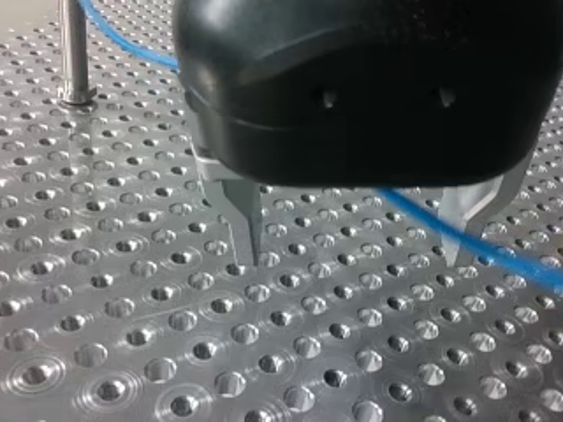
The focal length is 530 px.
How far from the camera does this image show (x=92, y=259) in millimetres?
189

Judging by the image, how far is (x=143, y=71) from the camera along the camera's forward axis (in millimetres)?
341

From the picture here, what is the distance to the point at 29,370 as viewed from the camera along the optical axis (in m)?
0.147

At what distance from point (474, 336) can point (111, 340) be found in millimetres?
120

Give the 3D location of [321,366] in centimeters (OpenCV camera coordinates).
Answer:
(1.2, 4.8, 16.2)

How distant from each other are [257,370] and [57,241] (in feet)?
0.288

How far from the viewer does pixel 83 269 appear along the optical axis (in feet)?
0.600

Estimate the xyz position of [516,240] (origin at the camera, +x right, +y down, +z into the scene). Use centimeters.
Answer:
(10.8, 1.3, 24.1)

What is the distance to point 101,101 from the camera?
295mm

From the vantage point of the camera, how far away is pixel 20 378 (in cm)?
14.5

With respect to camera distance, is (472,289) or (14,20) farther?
(14,20)

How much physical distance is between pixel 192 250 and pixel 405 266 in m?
0.084

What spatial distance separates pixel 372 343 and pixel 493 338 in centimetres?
4.6

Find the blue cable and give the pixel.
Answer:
(551,278)

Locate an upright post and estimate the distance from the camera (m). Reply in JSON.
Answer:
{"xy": [71, 53], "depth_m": 0.274}

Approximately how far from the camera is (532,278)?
0.217m

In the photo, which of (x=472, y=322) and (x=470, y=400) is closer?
(x=470, y=400)

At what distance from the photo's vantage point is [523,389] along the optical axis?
0.543 feet
